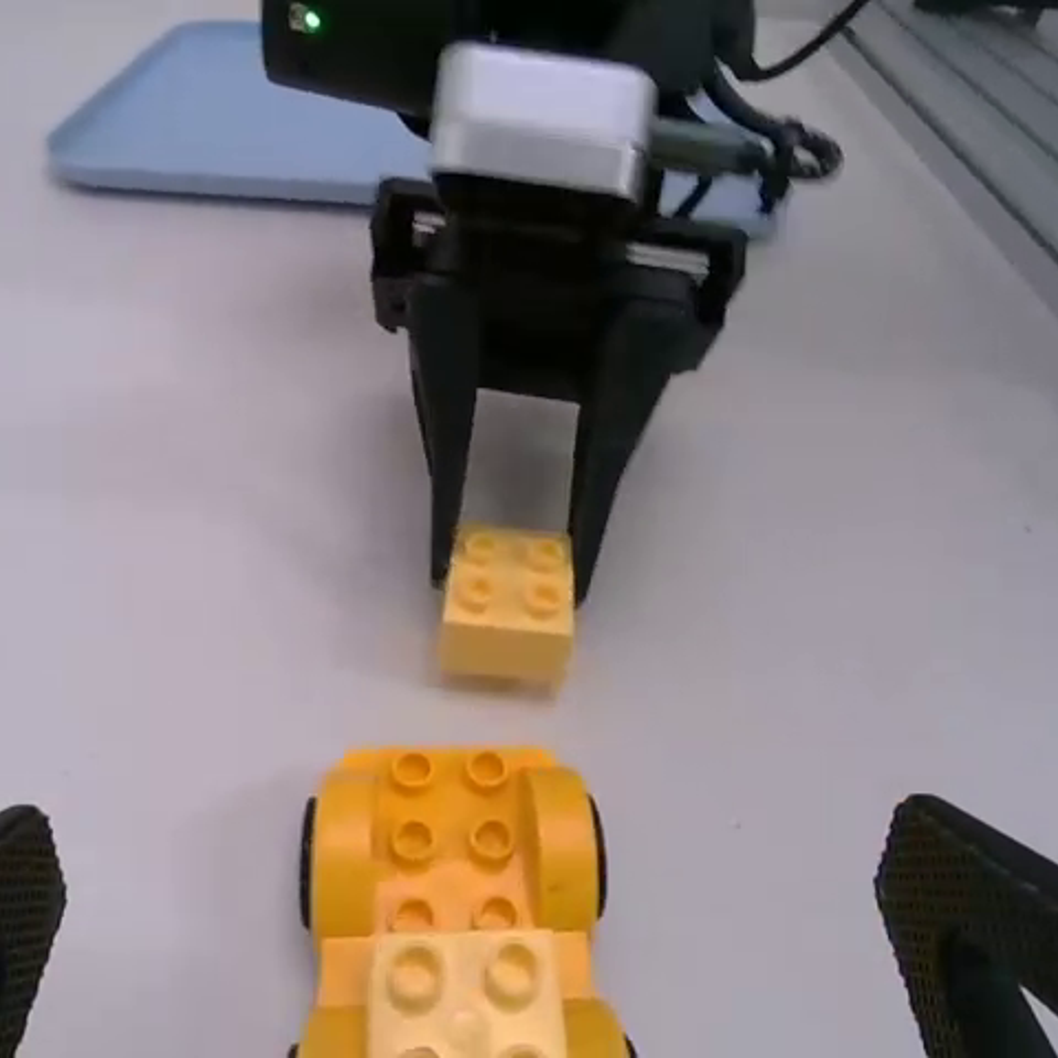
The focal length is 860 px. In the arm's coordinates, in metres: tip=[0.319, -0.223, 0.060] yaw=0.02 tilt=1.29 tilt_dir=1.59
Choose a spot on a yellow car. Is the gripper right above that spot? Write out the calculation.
Yellow car: pixel (452, 871)
Going straight down, the gripper lands at: (473, 1031)
Offset right in the picture ≈ -0.004 m
Offset up in the picture ≈ 0.035 m
Picture right, in the arm's axes = (cos(yaw), sin(yaw)) = (cos(0.02), sin(0.02)) = (1.000, 0.020)
Picture up, in the arm's axes = (-sin(yaw), cos(yaw)) = (-0.020, 1.000)
Move = offset right * picture right + offset up * picture up = -0.004 * (1.000, 0.020) + 0.035 * (-0.020, 1.000) = (-0.005, 0.035) m
Target = tip + move = (0.319, -0.223) + (-0.005, 0.035) = (0.314, -0.188) m
Length of the move = sqrt((-0.005)^2 + 0.035^2) = 0.035 m
Lined up (within 0.02 m)? 0.035 >= 0.02, so no
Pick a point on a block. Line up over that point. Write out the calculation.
Block: pixel (505, 622)
Going straight down, the gripper lands at: (473, 1031)
Offset right in the picture ≈ 0.008 m
Offset up in the picture ≈ 0.095 m
Picture right, in the arm's axes = (cos(yaw), sin(yaw)) = (cos(0.02), sin(0.02)) = (1.000, 0.020)
Picture up, in the arm's axes = (-sin(yaw), cos(yaw)) = (-0.020, 1.000)
Move = offset right * picture right + offset up * picture up = 0.008 * (1.000, 0.020) + 0.095 * (-0.020, 1.000) = (0.006, 0.095) m
Target = tip + move = (0.319, -0.223) + (0.006, 0.095) = (0.325, -0.128) m
Length of the move = sqrt(0.006^2 + 0.095^2) = 0.095 m
Lined up before moving (within 0.02 m)? 0.095 >= 0.02, so no
